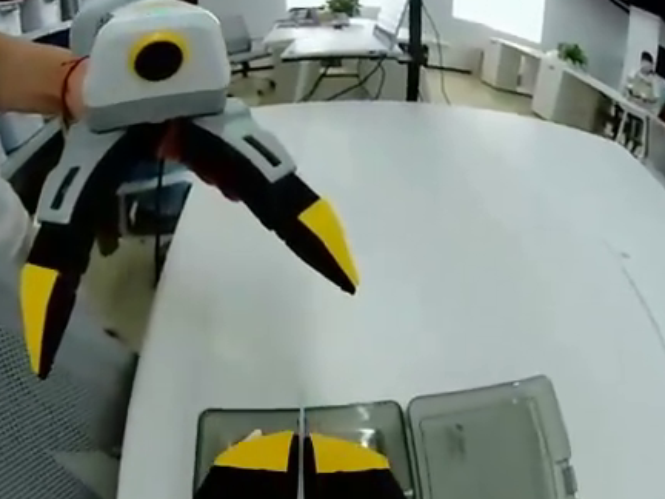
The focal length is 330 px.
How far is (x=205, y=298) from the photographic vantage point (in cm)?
27.6

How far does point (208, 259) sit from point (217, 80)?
20.6cm

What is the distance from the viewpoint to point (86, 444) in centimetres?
15.7

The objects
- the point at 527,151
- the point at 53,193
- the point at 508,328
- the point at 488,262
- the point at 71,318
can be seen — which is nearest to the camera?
the point at 53,193

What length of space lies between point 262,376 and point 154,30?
228mm

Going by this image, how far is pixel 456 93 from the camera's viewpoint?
329.1cm

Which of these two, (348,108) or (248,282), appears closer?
(248,282)

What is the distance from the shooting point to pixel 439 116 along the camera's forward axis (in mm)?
610

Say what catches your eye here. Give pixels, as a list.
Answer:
- thin clear divider (302, 422)

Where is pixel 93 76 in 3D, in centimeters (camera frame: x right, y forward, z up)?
(-10.7, 10.5, 8.6)

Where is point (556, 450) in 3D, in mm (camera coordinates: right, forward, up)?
(156, 149, -126)

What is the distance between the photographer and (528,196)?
40.9cm

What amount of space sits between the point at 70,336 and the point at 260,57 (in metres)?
3.562

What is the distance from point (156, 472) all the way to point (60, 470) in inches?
3.01

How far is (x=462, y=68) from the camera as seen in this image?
4.050 meters

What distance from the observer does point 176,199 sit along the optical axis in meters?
0.849

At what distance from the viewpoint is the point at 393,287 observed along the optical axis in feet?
0.940

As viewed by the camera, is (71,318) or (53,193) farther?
(71,318)
